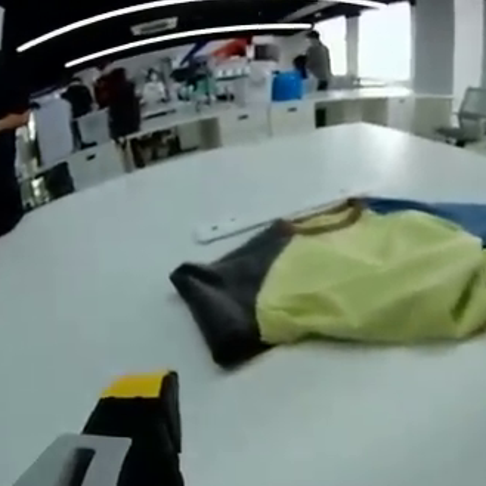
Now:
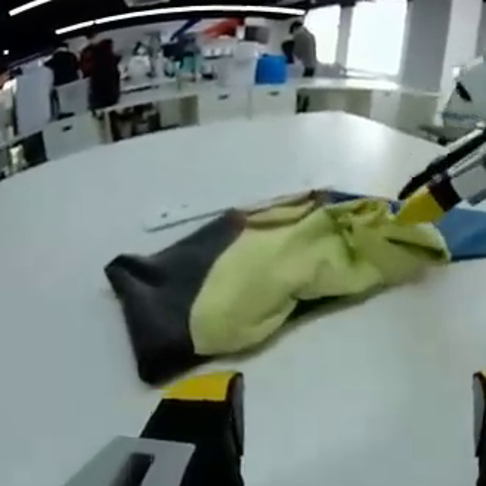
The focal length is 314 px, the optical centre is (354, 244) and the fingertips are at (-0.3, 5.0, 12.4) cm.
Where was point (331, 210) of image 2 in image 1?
[372, 215]
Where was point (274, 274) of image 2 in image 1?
[328, 273]
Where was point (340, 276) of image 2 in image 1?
[393, 275]
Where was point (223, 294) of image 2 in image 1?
[283, 292]
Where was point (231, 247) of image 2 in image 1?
[284, 251]
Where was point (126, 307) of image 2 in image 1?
[194, 308]
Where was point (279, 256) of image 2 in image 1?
[331, 257]
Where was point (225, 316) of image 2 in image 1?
[287, 311]
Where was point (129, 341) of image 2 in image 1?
[201, 337]
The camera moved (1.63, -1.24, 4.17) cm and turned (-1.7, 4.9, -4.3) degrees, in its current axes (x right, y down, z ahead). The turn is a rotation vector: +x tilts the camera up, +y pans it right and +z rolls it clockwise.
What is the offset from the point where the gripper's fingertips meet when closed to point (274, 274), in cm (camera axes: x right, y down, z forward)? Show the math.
Match in image 1: (328, 273)
Lens distortion: too large to triangulate
Depth ~ 27.7 cm
Right of the camera ~ -7.3 cm
Down from the camera ~ 2.7 cm
From the fingertips = (right, down, depth) - fingertips = (-7.3, 2.7, 27.7) - (-0.3, 5.0, 12.4) = (-7.0, -2.3, 15.3) cm
Between the fingers? no
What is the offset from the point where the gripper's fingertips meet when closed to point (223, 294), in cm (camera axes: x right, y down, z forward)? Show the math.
Match in image 1: (283, 292)
Lens distortion: too large to triangulate
Depth ~ 25.0 cm
Right of the camera ~ -11.2 cm
Down from the camera ~ 4.3 cm
From the fingertips = (right, down, depth) - fingertips = (-11.2, 4.3, 25.0) - (-0.3, 5.0, 12.4) = (-10.9, -0.7, 12.6) cm
Between the fingers? no
